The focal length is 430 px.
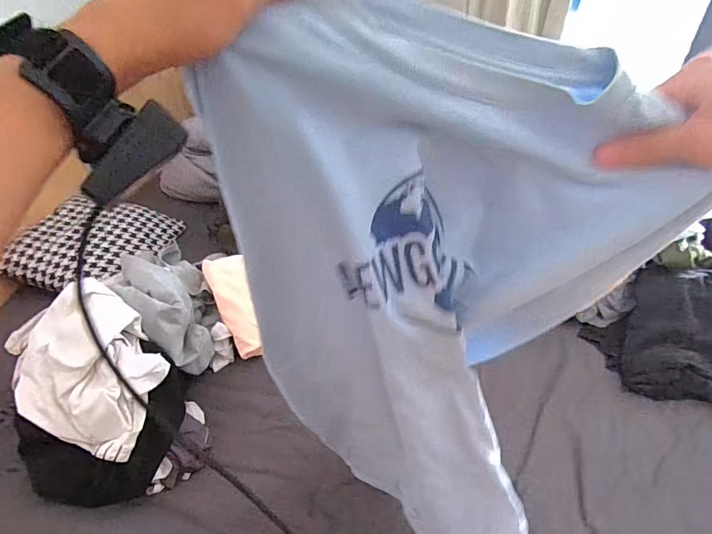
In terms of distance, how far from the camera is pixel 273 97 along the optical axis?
0.294 metres

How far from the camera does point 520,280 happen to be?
14.96 inches

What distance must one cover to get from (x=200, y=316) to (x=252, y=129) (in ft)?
2.472

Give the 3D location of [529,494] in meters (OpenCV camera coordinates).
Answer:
(0.283, 0.376, 0.734)

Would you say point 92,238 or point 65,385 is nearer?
point 65,385

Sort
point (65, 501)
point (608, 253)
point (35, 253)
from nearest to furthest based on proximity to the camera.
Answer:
point (608, 253) → point (65, 501) → point (35, 253)

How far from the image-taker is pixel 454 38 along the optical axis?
305 mm

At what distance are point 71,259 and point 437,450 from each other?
3.436ft

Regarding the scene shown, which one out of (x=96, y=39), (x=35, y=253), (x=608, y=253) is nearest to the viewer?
(x=96, y=39)

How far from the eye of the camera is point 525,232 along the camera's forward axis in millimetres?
366

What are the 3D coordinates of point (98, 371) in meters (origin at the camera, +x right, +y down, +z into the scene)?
(-0.466, 0.188, 0.738)

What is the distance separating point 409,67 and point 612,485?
780 millimetres

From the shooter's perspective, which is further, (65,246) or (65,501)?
(65,246)

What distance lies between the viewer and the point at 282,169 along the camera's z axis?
1.068 ft

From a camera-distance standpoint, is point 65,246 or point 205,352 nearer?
point 205,352

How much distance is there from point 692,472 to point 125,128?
97.7 centimetres

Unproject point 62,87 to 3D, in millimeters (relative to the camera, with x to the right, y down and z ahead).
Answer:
(-149, -91, 205)

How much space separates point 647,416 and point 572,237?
0.687 metres

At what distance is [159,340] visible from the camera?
81.5 centimetres

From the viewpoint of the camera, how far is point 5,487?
28.33 inches

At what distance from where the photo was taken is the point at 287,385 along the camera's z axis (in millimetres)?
519

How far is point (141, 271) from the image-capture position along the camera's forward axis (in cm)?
91.0

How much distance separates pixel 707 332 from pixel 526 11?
4.414 ft
